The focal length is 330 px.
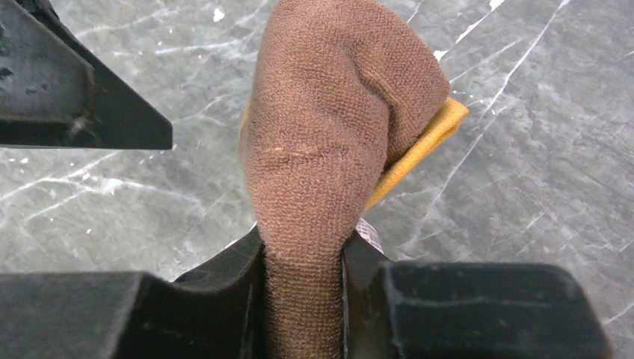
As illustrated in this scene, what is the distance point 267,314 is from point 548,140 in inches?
9.79

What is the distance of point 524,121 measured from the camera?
24.9 cm

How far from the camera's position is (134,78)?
0.302 metres

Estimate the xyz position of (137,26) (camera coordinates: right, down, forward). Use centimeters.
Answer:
(-18.4, -15.0, 31.8)

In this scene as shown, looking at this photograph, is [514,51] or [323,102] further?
[514,51]

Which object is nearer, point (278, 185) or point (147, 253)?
point (278, 185)

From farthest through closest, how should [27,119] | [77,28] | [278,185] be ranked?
[77,28] → [278,185] → [27,119]

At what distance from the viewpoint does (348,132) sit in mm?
105

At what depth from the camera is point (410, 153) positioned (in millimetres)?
127

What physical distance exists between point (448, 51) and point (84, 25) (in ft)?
1.169

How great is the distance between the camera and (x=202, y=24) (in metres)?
0.308

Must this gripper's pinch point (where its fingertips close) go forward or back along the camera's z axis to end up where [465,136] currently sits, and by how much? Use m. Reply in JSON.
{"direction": "forward", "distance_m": 0.102}

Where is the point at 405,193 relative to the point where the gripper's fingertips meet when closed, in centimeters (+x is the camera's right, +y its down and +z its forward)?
(6.8, -0.7, 9.6)

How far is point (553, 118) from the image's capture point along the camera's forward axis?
247mm

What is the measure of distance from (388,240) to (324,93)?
0.160m

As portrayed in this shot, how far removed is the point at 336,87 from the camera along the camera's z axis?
10.5 cm

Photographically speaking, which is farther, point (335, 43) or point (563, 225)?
point (563, 225)

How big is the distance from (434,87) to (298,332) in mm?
95

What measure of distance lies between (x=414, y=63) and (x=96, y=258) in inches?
11.10

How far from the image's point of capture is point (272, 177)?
0.101 meters

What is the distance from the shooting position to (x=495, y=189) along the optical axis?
0.238m

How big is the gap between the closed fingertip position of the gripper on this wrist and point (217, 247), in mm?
133

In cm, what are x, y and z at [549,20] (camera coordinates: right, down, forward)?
(18.9, -13.1, 26.8)

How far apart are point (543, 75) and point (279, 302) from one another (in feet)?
0.906

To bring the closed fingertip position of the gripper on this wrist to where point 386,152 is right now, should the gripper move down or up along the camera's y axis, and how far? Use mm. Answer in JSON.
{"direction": "up", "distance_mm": 27}

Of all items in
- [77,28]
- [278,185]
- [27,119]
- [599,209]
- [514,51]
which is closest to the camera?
[27,119]

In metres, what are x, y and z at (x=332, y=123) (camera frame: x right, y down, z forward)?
(0.003, -0.017, 0.103)
